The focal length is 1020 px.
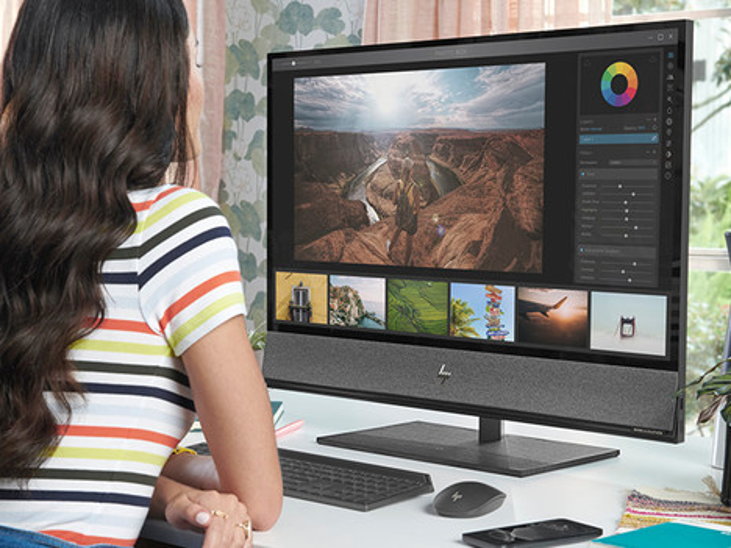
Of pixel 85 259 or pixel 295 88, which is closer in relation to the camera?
pixel 85 259

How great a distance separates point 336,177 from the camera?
1.54 m

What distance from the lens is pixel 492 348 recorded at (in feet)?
4.62

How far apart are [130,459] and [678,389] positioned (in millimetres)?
680

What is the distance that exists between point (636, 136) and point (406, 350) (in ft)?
1.49

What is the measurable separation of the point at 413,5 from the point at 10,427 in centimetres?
245

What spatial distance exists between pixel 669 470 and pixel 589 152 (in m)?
0.44

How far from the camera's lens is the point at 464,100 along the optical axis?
1408mm

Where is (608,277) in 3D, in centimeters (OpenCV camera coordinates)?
(31, 0, 130)

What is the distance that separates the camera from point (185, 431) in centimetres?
100

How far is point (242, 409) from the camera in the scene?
3.11 feet

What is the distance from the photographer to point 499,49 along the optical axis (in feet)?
4.53

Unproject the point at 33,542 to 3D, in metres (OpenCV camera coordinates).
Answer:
(-0.31, 0.25, 0.94)

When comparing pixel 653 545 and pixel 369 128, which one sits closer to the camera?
pixel 653 545

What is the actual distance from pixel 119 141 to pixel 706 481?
83 centimetres

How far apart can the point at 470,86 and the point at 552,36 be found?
0.43 ft

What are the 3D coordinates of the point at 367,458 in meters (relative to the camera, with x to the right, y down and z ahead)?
(0.00, 0.26, 1.44)

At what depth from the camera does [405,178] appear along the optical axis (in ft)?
4.80

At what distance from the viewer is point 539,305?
4.45 feet

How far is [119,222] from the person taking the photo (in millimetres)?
931

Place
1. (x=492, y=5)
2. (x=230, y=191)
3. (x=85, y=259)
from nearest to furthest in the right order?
(x=85, y=259)
(x=492, y=5)
(x=230, y=191)

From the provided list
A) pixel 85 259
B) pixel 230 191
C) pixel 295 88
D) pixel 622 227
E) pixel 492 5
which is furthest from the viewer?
pixel 230 191

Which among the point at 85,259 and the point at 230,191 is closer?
the point at 85,259
